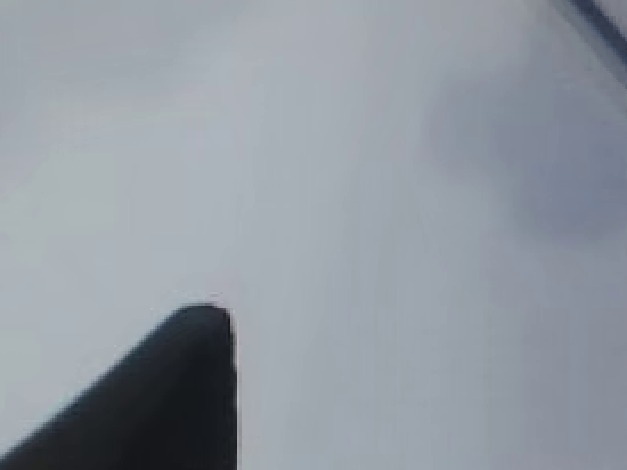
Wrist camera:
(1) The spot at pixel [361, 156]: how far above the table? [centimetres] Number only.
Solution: 0.0
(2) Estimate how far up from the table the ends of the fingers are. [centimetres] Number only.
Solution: 14.3
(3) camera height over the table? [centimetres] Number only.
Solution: 26.3
